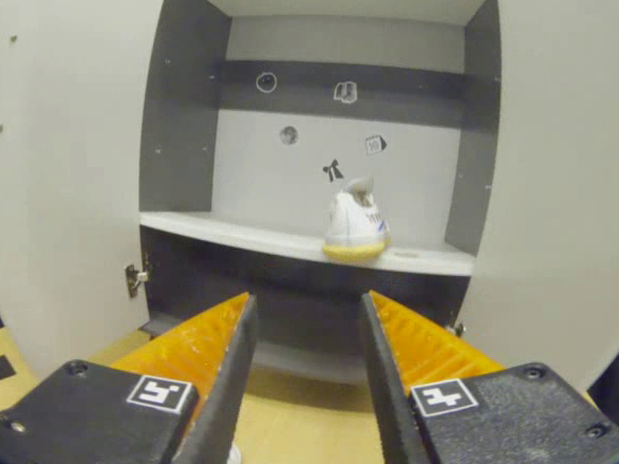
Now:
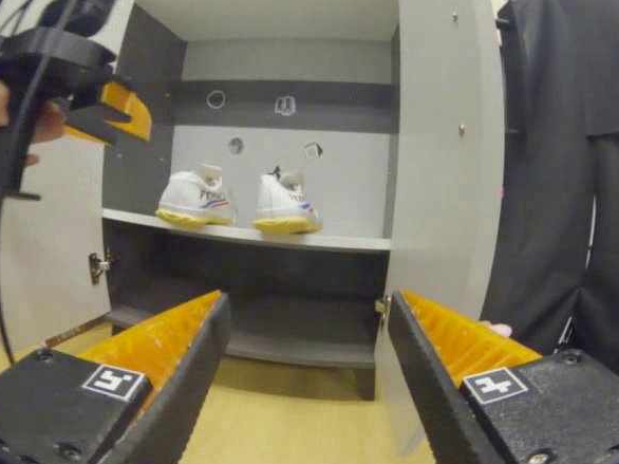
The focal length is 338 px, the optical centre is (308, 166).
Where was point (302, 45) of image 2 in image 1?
[363, 24]
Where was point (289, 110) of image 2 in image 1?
[350, 97]
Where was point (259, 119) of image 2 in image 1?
[315, 107]
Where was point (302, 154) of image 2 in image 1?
[363, 148]
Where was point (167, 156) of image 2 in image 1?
[210, 145]
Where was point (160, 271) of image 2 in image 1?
[205, 272]
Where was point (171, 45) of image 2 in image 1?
[214, 21]
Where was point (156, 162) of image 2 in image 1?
[199, 152]
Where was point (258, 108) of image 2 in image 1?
[314, 93]
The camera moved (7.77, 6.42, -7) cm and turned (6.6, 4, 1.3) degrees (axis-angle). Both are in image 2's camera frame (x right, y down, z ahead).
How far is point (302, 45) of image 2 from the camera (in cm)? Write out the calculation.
Same point in image 1: (363, 24)
Lens distortion: too large to triangulate
Depth ≈ 78.2 cm
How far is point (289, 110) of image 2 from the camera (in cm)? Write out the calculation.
Same point in image 1: (350, 97)
Lens distortion: too large to triangulate
Depth ≈ 78.1 cm
